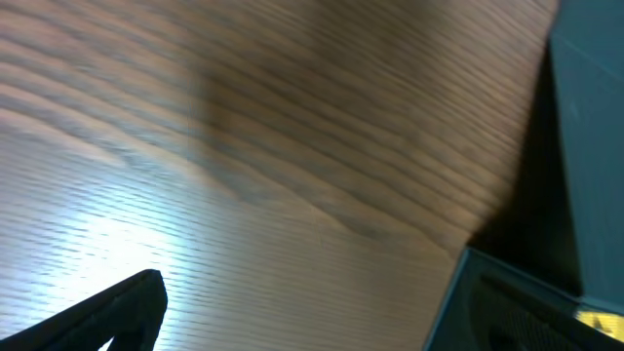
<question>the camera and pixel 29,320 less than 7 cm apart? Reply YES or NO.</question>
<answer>NO.</answer>
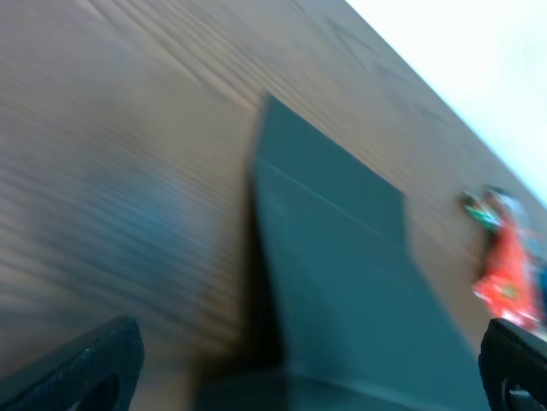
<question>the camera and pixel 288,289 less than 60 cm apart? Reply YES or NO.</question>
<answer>YES.</answer>
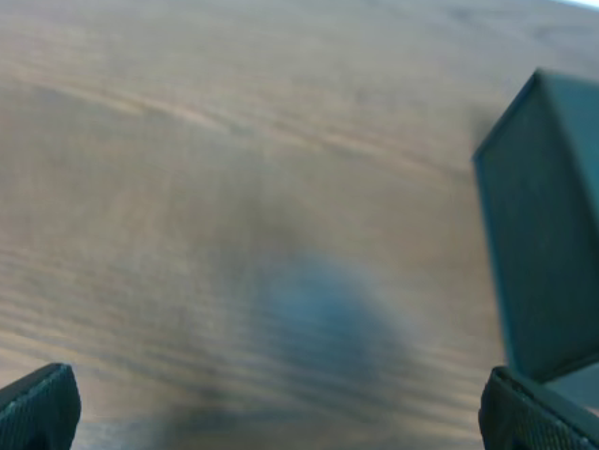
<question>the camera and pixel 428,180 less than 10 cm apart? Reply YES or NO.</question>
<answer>NO.</answer>
